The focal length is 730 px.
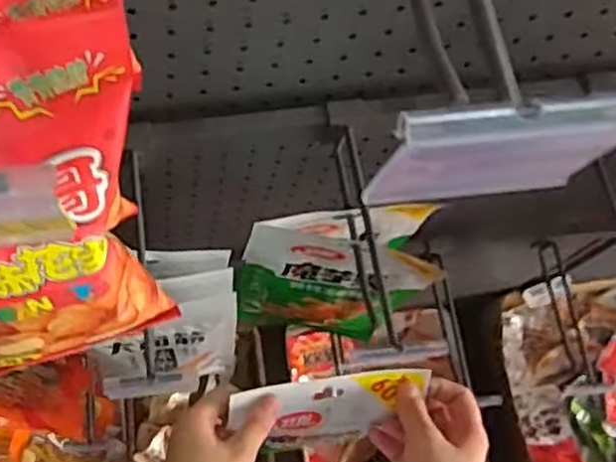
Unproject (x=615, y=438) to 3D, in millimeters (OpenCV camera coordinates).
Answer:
(465, 330, 1232)

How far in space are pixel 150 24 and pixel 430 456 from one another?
34.0 centimetres

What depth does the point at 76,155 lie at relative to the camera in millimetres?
257

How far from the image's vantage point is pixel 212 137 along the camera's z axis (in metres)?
0.631

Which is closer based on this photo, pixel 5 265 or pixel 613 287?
pixel 5 265

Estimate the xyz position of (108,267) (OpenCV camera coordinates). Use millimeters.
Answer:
(-86, 16, 302)

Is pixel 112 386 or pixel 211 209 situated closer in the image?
pixel 112 386

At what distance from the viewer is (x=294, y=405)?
0.536 meters

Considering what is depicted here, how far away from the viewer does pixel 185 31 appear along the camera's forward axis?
0.481 meters

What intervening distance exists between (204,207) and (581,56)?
34.4cm

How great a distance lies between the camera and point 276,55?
1.728 feet

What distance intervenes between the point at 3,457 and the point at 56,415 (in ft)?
1.464

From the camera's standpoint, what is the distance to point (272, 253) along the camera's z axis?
585 millimetres

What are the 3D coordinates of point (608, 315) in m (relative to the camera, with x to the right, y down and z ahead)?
(0.476, 0.145, 1.312)

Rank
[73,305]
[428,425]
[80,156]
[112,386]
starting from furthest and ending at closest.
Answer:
[428,425], [112,386], [73,305], [80,156]

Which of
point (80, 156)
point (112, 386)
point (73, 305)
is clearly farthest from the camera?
point (112, 386)

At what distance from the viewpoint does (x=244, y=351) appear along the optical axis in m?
1.209

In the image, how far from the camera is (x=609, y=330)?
1310 millimetres

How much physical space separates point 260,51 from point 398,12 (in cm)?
9.3

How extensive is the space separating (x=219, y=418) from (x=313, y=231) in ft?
0.541

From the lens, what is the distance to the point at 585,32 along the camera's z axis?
593mm

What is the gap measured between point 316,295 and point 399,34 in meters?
0.236
